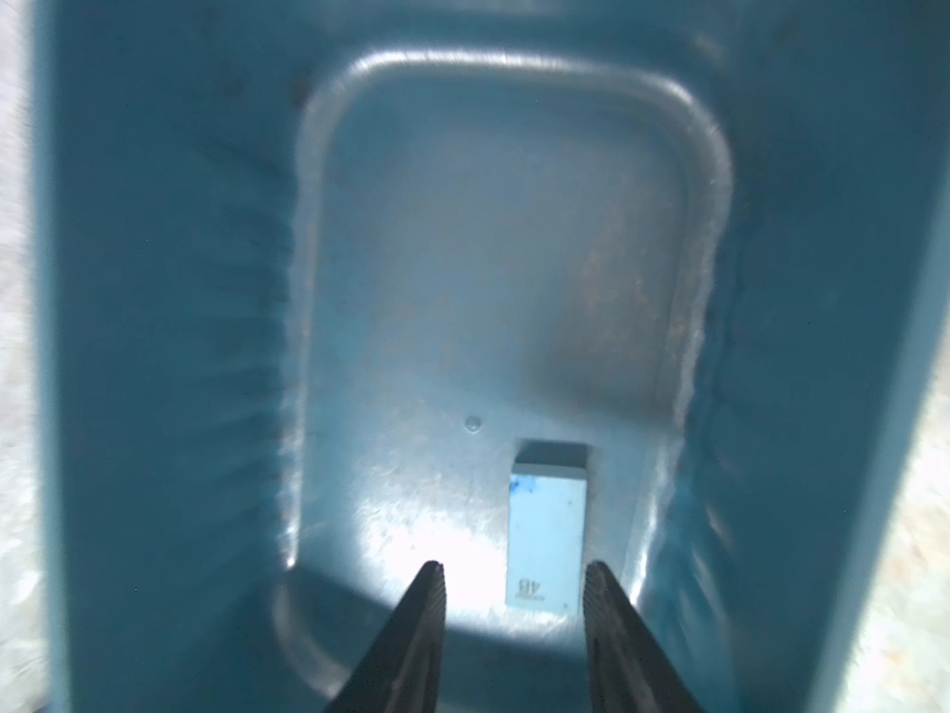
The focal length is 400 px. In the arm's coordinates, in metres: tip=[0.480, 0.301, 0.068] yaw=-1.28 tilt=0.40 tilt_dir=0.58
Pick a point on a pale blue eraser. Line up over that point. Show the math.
Pale blue eraser: pixel (549, 488)
Going straight down, the gripper lands at: (532, 518)
Error right in the picture: about 0.006 m
Error up in the picture: about 0.010 m
Picture right, in the arm's axes = (cos(yaw), sin(yaw)) = (cos(-1.28), sin(-1.28)) = (0.287, -0.958)
Picture up, in the arm's axes = (-sin(yaw), cos(yaw)) = (0.958, 0.287)
Move = error right * picture right + error up * picture up = 0.006 * (0.287, -0.958) + 0.010 * (0.958, 0.287) = (0.011, -0.003) m
Target = tip + move = (0.480, 0.301) + (0.011, -0.003) = (0.491, 0.298) m
Length of the move = sqrt(0.011^2 + (-0.003)^2) = 0.011 m
Lined up already (within 0.02 m)? 0.011 < 0.02, so yes
